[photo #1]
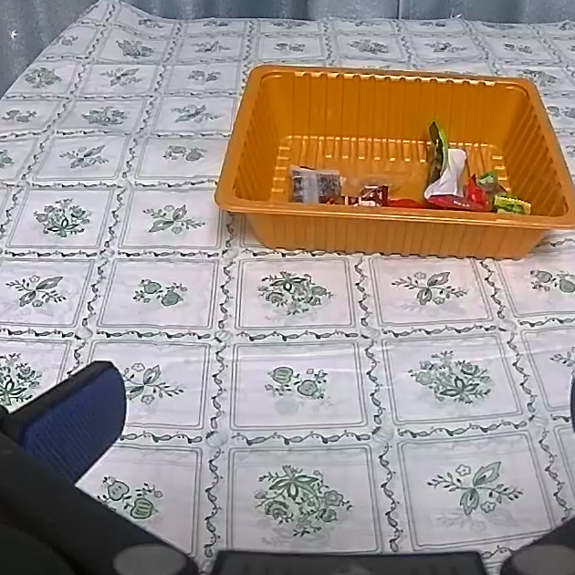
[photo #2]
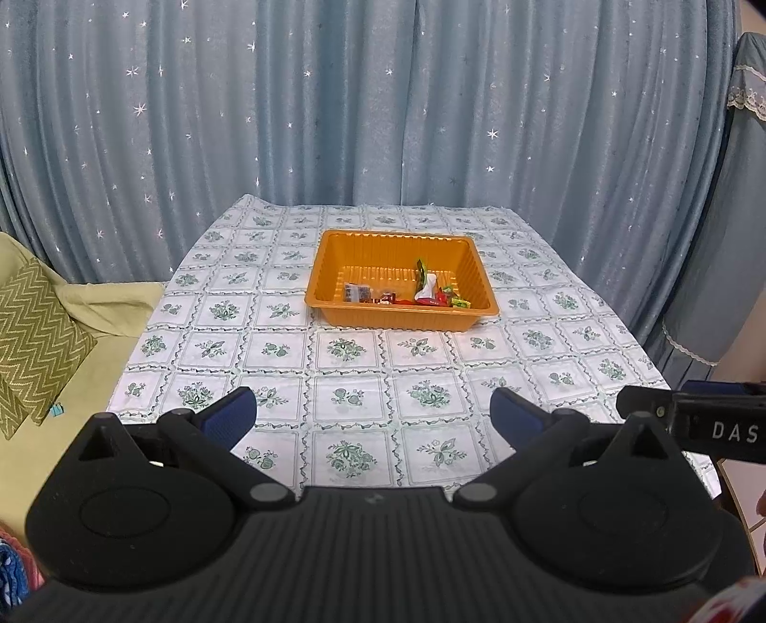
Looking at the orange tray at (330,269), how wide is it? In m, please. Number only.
0.276
